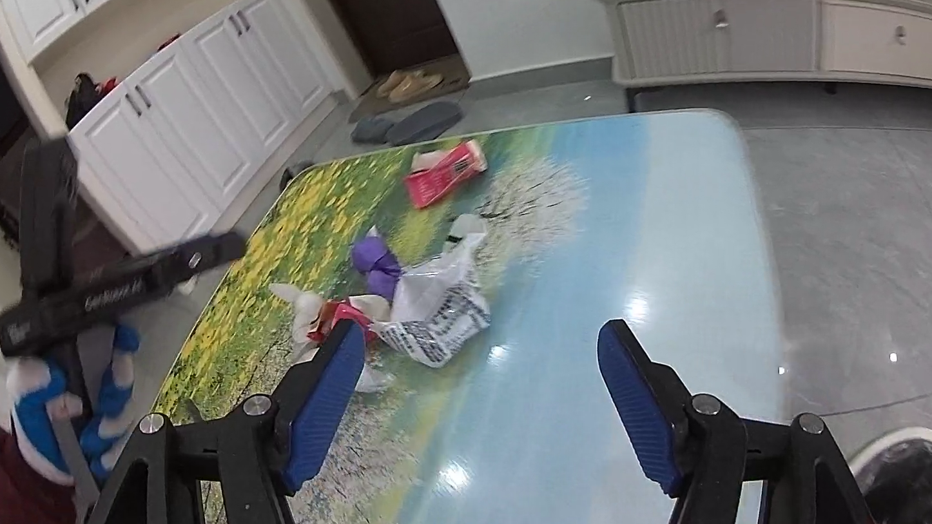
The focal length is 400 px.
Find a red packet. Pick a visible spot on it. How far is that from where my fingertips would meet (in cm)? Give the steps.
Where the fingertips would meet: at (484, 332), depth ≈ 12.9 cm
Red packet: at (446, 171), depth ≈ 37.7 cm
Ahead = object depth - fingertip depth = 37.7 - 12.9 = 24.8 cm
Right of the fingertips ≈ -3.4 cm
Down from the fingertips ≈ -8.6 cm
Distance = √(ahead² + right² + down²) = √(24.8² + (-3.4)² + (-8.6)²) = 26.5 cm
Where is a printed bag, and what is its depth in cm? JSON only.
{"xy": [440, 303], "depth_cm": 25.0}
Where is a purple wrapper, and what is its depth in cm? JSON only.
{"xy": [379, 262], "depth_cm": 30.2}
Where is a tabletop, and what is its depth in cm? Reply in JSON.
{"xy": [650, 226], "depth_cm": 26.3}
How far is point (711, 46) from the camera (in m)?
0.864
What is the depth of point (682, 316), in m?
0.208
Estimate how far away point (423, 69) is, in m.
2.143
